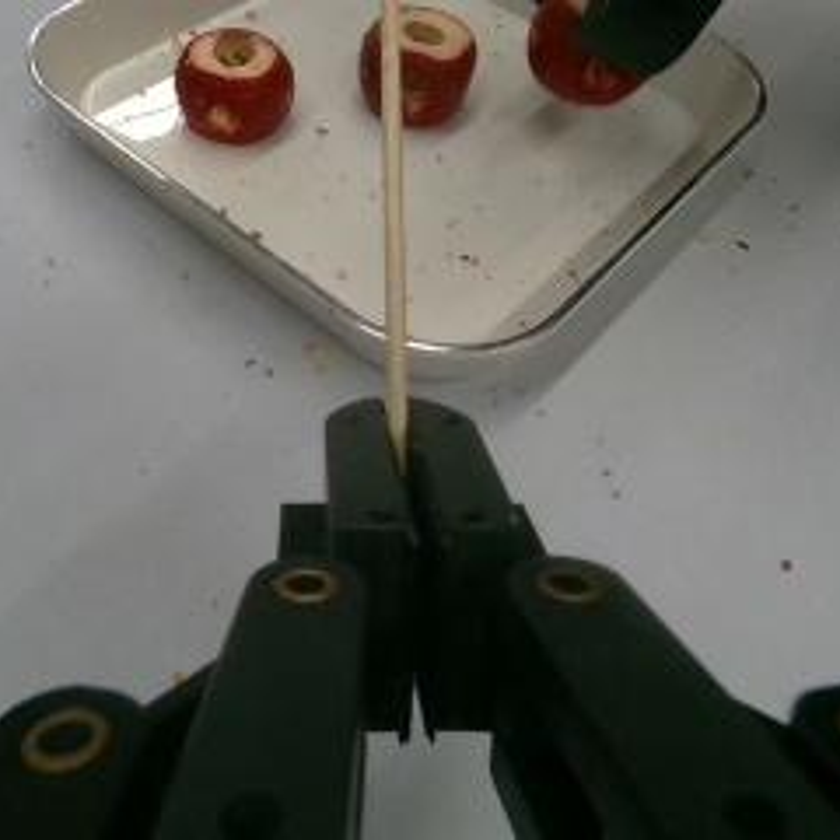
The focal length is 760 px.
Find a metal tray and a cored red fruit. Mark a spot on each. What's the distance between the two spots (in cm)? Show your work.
Metal tray: pixel (565, 194), depth ≈ 19.2 cm
Cored red fruit: pixel (236, 71), depth ≈ 18.1 cm
Offset in the image plane ≈ 8.6 cm
Depth offset = 19.2 - 18.1 = 1.1 cm
Distance = sqrt(offset in the image plane^2 + depth offset^2) = sqrt(8.6^2 + 1.1^2) = 8.7 cm
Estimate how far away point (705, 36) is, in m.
0.206
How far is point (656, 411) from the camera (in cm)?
16.0
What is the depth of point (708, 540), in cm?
14.4
